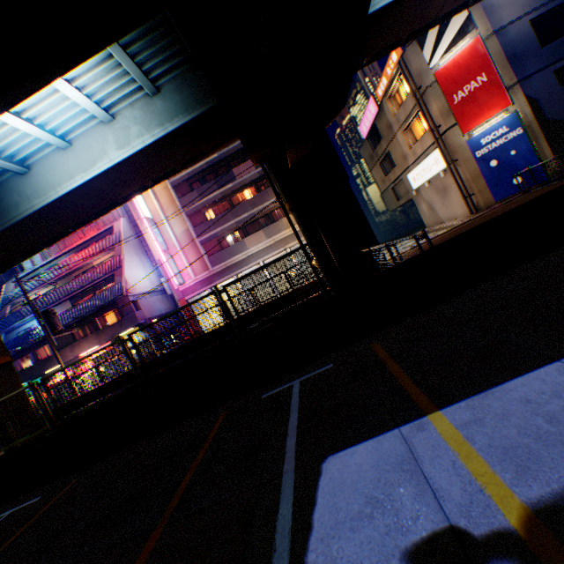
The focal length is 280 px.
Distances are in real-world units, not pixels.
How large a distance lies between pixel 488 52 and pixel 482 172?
633cm

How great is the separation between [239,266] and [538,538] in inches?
1049

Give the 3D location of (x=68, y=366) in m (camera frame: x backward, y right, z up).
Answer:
(-6.65, -5.04, -1.99)

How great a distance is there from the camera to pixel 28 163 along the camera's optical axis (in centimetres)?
968

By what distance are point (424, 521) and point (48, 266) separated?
45920mm

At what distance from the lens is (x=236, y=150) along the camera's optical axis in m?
26.5

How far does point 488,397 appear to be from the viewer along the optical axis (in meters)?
2.48

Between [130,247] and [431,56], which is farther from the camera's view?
[130,247]

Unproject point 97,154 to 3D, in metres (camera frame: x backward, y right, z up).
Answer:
(-9.48, -6.20, 4.28)

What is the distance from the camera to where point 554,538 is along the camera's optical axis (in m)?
1.39

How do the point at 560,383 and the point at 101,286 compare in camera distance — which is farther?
the point at 101,286

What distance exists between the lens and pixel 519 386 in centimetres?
243

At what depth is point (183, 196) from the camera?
1124 inches

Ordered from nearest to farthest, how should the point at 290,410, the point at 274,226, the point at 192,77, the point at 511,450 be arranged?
the point at 511,450, the point at 290,410, the point at 192,77, the point at 274,226

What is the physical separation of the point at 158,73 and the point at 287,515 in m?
11.3

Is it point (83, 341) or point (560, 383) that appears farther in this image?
point (83, 341)

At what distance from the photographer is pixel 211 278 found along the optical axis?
2766 centimetres

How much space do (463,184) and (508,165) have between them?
99.0 inches

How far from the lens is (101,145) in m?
9.45

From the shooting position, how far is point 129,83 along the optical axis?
28.7 ft

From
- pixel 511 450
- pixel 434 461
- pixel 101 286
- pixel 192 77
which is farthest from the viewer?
pixel 101 286

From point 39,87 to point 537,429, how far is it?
951cm

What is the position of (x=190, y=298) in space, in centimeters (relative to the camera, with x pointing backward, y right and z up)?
(-2817, -911, -163)
